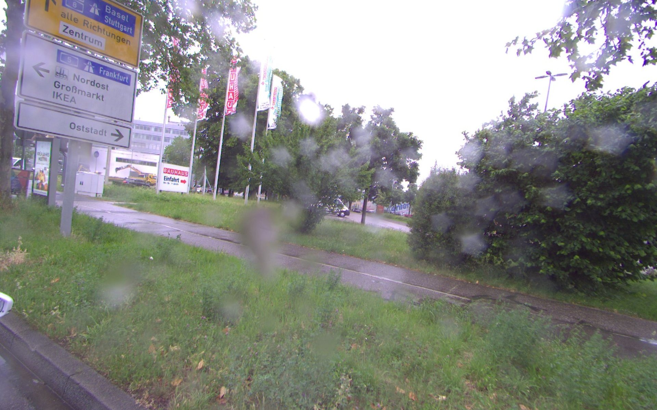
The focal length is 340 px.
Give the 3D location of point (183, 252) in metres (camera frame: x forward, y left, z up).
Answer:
(6.16, 2.68, -0.67)

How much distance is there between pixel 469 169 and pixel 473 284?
10.8 feet

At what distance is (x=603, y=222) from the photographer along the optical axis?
23.9 feet

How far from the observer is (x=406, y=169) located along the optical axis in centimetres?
1831

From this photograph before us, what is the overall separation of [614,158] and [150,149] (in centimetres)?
983

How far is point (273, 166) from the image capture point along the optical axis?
38.5 ft

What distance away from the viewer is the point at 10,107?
6.09 meters

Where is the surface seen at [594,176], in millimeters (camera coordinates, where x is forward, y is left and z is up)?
(9057, -7104, 967)

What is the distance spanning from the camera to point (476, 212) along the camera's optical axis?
9.05m

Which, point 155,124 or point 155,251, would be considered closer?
point 155,251

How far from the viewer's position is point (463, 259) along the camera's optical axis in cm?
991

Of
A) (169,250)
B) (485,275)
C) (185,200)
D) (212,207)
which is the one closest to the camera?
(169,250)

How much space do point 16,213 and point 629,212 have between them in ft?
46.6

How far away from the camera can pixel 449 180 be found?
9.77 m

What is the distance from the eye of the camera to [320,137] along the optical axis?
12869 mm

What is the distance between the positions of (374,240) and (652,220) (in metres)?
7.22

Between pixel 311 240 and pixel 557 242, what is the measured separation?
735 centimetres

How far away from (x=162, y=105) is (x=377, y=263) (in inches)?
260

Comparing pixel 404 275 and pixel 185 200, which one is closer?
pixel 404 275

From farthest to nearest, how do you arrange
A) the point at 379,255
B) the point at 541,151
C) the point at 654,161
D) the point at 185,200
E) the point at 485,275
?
the point at 185,200
the point at 379,255
the point at 485,275
the point at 541,151
the point at 654,161

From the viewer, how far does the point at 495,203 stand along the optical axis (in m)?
8.92

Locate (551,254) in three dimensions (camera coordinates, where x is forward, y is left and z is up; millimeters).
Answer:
(8302, -5437, -955)
